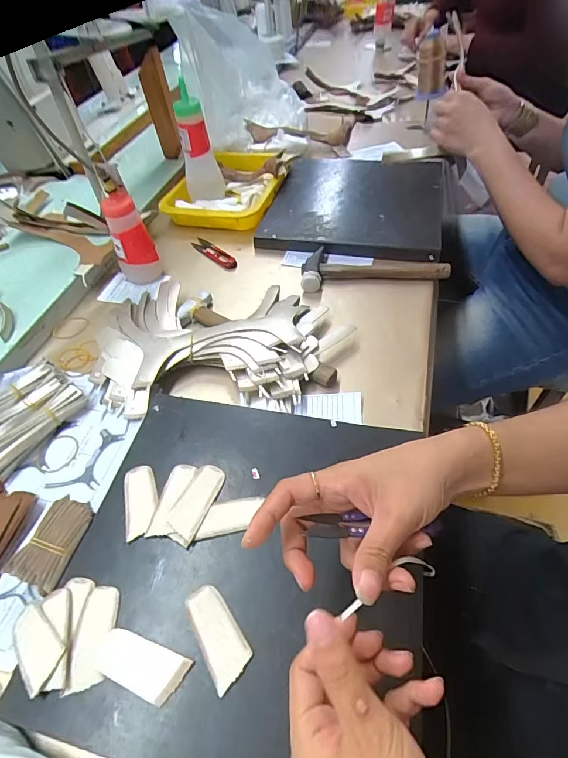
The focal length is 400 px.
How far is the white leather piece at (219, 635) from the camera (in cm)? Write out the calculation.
Edge pixels: (202, 586), (237, 679)
Real size ≈ 7.8 cm
Size in pixels = √((237 − 202)² + (679 − 586)²) = 99 px
Depth = focal length × real size ÷ size in pixels = 400 × 7.8 ÷ 99 = 31.5 cm
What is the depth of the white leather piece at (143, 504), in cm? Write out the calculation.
Edge pixels: (140, 465), (142, 536)
Real size ≈ 6.9 cm
Size in pixels = √((142 − 140)² + (536 − 465)²) = 71 px
Depth = focal length × real size ÷ size in pixels = 400 × 6.9 ÷ 71 = 38.9 cm
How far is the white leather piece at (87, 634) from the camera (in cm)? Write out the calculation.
Edge pixels: (103, 586), (78, 693)
Real size ≈ 8.8 cm
Size in pixels = √((103 − 78)² + (693 − 586)²) = 110 px
Depth = focal length × real size ÷ size in pixels = 400 × 8.8 ÷ 110 = 32.0 cm
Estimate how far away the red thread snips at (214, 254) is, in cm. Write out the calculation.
Edge pixels: (193, 242), (234, 269)
Real size ≈ 8.5 cm
Size in pixels = √((234 − 193)² + (269 − 242)²) = 49 px
Depth = focal length × real size ÷ size in pixels = 400 × 8.5 ÷ 49 = 69.4 cm
